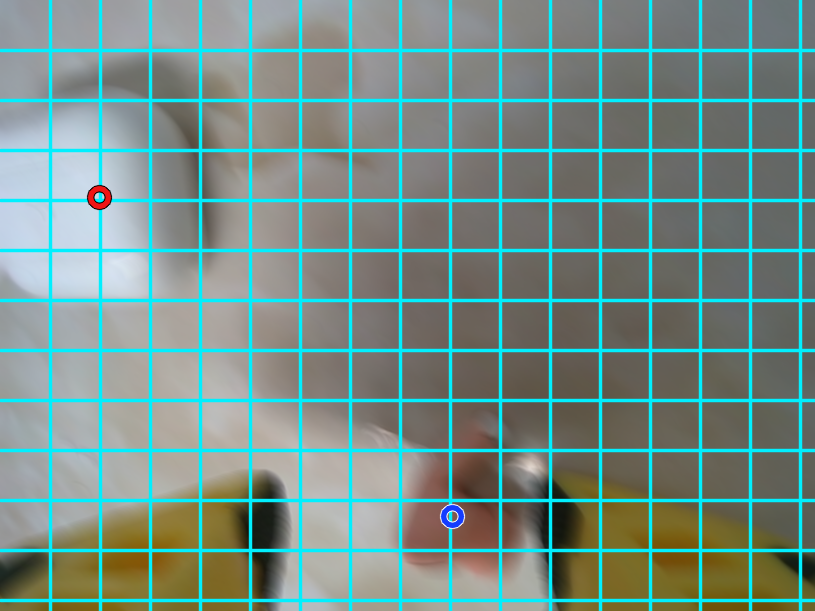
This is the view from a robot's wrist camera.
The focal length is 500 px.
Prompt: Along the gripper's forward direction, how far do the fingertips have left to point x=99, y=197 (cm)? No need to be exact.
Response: 3

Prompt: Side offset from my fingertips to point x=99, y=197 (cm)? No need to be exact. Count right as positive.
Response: -6

